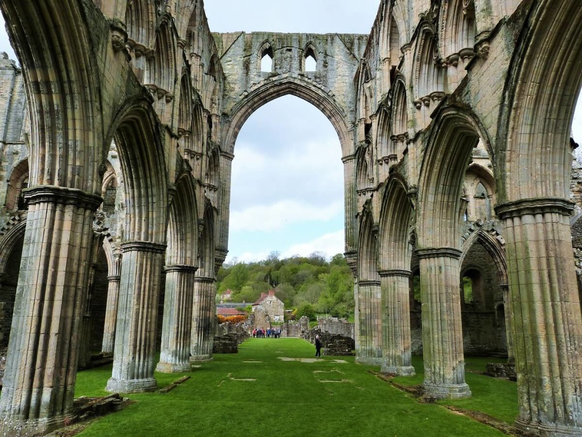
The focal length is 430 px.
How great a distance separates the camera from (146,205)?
1195 centimetres

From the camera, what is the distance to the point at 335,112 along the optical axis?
82.3ft

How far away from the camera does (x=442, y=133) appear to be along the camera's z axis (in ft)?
35.7

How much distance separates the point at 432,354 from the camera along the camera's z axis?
10.8 meters

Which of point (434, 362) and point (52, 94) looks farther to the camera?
point (434, 362)

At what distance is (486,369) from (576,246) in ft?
21.3

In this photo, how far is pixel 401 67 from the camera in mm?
14516

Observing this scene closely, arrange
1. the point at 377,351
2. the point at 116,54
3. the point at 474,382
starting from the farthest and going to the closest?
the point at 377,351 → the point at 474,382 → the point at 116,54

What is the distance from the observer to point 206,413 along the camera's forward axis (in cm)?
823

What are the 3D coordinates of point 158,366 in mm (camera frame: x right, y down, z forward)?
(-4550, 5098, 14867)

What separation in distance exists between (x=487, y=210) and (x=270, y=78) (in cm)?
1416

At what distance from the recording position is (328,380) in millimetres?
13320

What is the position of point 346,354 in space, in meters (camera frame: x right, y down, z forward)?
(3.05, 7.46, 23.77)

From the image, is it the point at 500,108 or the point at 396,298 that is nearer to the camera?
the point at 500,108

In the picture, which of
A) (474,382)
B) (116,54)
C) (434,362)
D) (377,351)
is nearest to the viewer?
(116,54)

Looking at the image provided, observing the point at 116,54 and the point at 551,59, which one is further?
the point at 116,54

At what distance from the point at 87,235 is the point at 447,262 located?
28.0 feet

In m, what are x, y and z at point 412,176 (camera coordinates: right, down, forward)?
(3.54, -1.24, 12.61)

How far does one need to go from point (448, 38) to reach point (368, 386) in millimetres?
9647

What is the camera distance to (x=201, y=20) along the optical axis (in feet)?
58.7

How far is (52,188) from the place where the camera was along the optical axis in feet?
23.3

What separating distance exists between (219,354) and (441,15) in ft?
61.3

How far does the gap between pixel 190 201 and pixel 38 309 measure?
9796 mm
